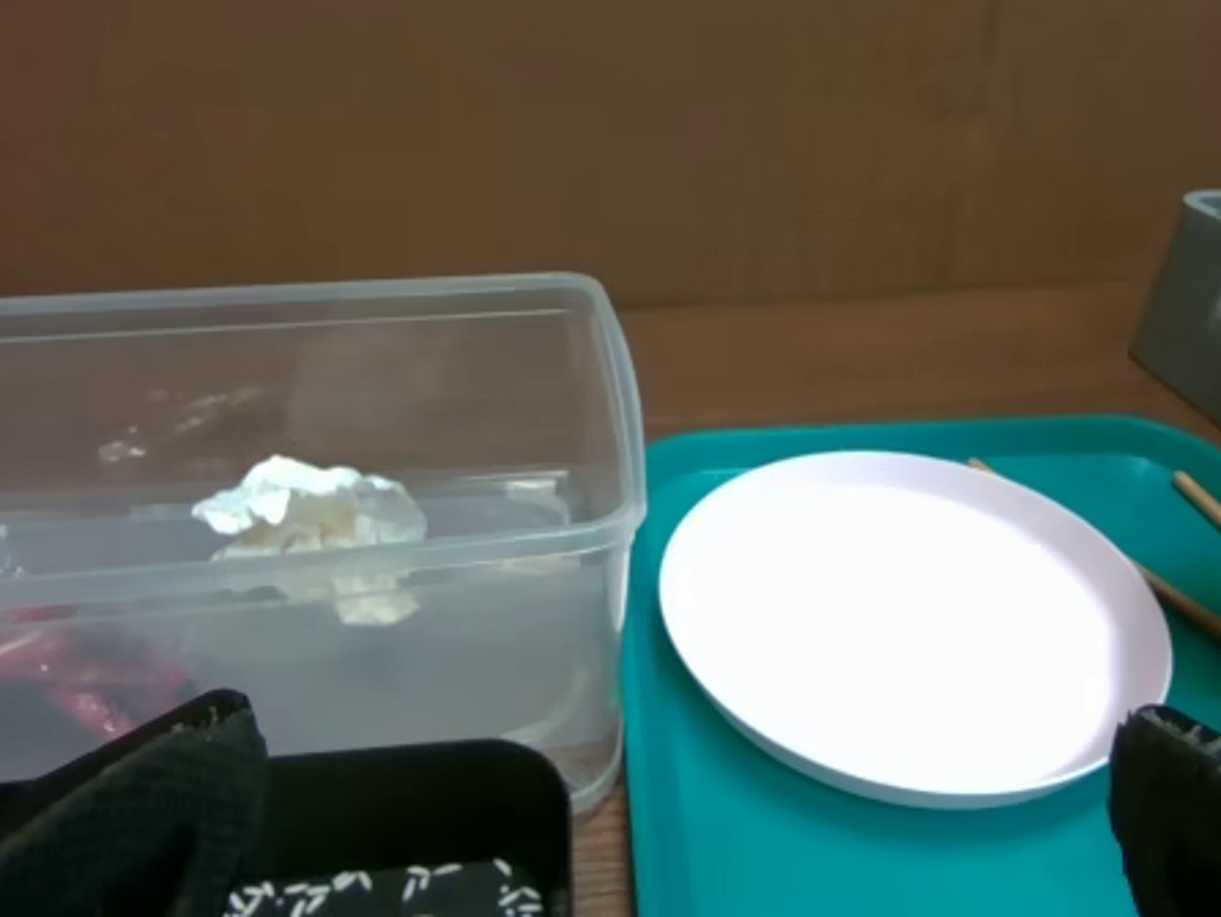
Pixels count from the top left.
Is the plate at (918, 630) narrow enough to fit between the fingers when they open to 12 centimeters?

No.

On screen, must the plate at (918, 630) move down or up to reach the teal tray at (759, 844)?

Down.

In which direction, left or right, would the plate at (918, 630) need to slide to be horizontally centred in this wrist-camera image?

Left.

